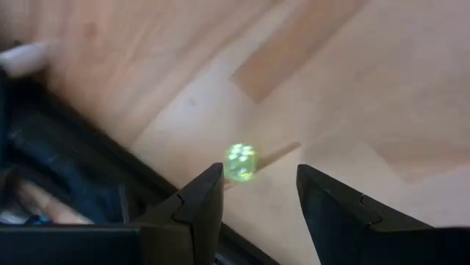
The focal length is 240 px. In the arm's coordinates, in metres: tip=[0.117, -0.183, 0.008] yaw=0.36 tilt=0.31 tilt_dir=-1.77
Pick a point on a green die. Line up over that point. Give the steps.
Green die: at (241, 162)
Where the gripper would land: (260, 158)
Error right in the picture ≈ -0.009 m
Error up in the picture ≈ 0.001 m
Picture right, in the arm's axes = (cos(yaw), sin(yaw)) = (cos(0.36), sin(0.36)) = (0.936, 0.352)
Picture up, in the arm's axes = (-sin(yaw), cos(yaw)) = (-0.352, 0.936)
Move = error right · picture right + error up · picture up = -0.009 · (0.936, 0.352) + 0.001 · (-0.352, 0.936) = (-0.009, -0.002) m
Goal = tip + move = (0.117, -0.183) + (-0.009, -0.002) = (0.108, -0.185) m
Distance to move = √((-0.009)² + (-0.002)²) = 0.009 m
Lined up to begin with (within 0.02 m)? 0.009 < 0.02, so yes
